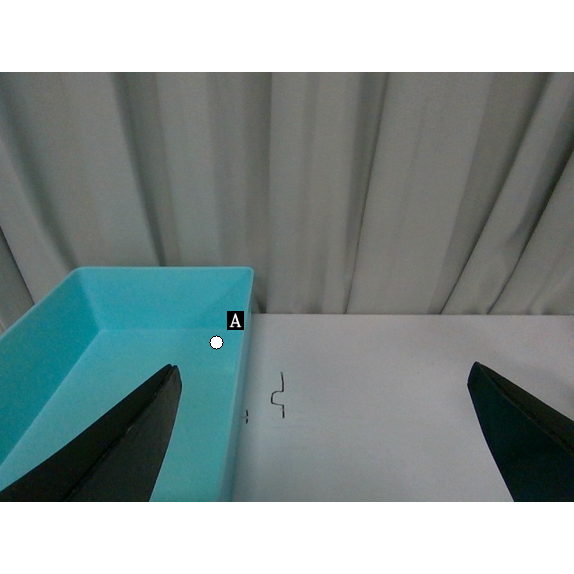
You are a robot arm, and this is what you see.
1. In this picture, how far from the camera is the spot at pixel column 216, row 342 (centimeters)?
approximately 49.8 cm
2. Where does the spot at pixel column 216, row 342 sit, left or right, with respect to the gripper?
left
